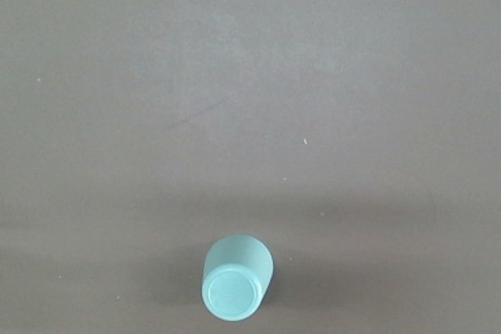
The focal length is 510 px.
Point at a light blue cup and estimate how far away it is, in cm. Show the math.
Location: (239, 261)
Endpoints: (204, 267), (266, 287)
Apparent size = sqrt((266 - 204)**2 + (287 - 267)**2) = 65 px
Actual size ~ 6.3 cm
Depth = focal length * actual size / apparent size = 510 * 6.3 / 65 = 49.4 cm
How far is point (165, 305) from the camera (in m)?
0.566
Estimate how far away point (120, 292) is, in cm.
56.4
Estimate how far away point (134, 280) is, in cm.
56.2
